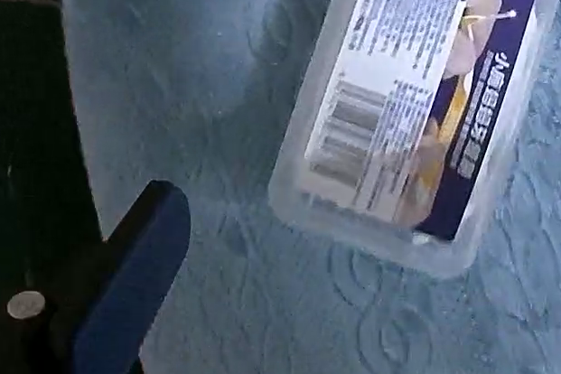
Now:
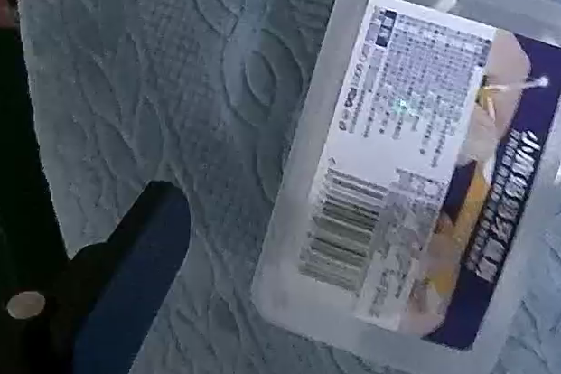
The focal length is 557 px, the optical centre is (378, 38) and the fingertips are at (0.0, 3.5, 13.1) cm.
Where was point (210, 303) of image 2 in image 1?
[222, 226]
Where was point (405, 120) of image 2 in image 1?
[402, 41]
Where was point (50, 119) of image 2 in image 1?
[84, 65]
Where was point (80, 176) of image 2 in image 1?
[111, 109]
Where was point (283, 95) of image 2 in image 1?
[298, 39]
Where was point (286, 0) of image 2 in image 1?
out of view
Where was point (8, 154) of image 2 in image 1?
[25, 117]
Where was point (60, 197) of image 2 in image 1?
[88, 134]
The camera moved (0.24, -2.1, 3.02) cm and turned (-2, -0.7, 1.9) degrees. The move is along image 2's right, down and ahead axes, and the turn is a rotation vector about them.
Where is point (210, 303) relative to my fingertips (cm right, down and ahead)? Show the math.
In image 1: (222, 226)
Lens distortion: too large to triangulate
Depth ≈ 14.9 cm
Right of the camera ≈ -5.1 cm
Down from the camera ≈ 8.0 cm
Offset = (right, down, depth) - fingertips = (-5.1, 8.0, 14.9) - (0.0, 3.5, 13.1) = (-5.1, 4.5, 1.8) cm
If I closed now, would that point be between the fingertips? no
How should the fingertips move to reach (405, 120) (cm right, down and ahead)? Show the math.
In image 1: (402, 41)
Lens distortion: small
Corrected for the turn = (402, 41) rotated by (2, 0.7, -1.9) degrees = (409, 21)
Parallax in y = 21 - 120 = -99 px
Pixels from centre = 21 - 38 = -17 px
Depth = (focal length · move down - pixels from centre · move ahead) / parallax = (557 · (-2.1) - (-17) · 3.02) / (-99) = (-1169.7 - (-51.34)) / (-99) = -1118.36 / (-99) = 11.3 cm
Right of the camera = (x - centre x) · depth / focal length = (405 - 378) · 11.3 / 557 = 0.5 cm
Down from the camera = (y - centre y) · depth / focal length = (120 - 38) · 11.3 / 557 = 1.7 cm
Offset = (right, down, depth) - fingertips = (0.5, 1.7, 11.3) - (0.0, 3.5, 13.1) = (0.5, -1.8, -1.8) cm
If I closed now, would that point be between the fingertips? no
